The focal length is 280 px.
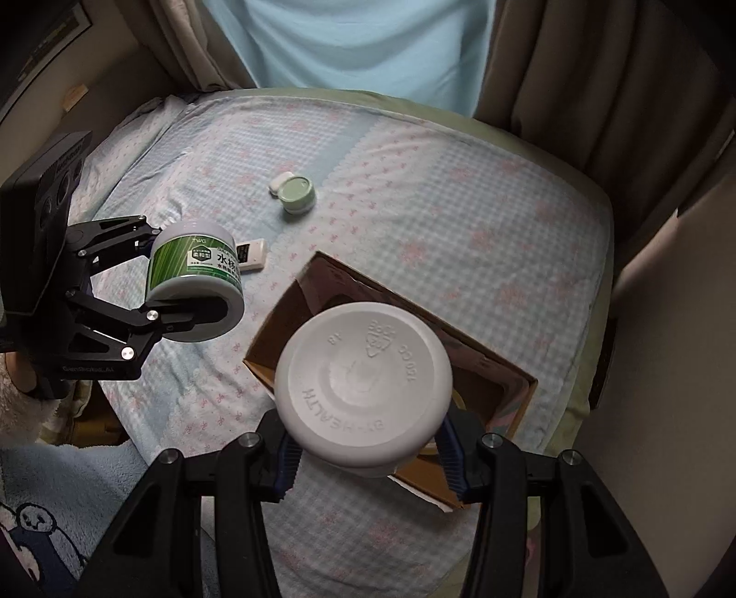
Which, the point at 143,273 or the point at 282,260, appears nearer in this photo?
the point at 282,260

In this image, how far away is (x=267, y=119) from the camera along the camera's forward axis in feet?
2.06

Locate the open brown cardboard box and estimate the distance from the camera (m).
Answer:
[515,391], 0.306 m

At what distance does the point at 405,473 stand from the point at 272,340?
23.1cm

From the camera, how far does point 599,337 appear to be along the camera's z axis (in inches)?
14.73

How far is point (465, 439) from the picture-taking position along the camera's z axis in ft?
0.24

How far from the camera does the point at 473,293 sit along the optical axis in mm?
408

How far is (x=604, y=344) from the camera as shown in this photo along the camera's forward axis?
53.5 cm

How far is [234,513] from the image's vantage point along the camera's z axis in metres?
0.04

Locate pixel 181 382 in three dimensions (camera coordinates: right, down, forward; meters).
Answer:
(-0.340, 0.124, 0.422)

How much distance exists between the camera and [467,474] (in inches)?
2.43

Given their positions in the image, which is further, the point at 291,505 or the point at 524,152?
the point at 524,152

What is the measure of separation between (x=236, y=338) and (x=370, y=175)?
390mm

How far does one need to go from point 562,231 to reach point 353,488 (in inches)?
21.82

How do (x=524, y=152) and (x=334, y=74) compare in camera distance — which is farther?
(x=334, y=74)

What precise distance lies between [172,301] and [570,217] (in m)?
0.61

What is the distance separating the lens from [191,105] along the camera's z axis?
75.2 centimetres

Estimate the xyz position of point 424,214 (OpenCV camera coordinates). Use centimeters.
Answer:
(9.6, -17.3, 46.1)
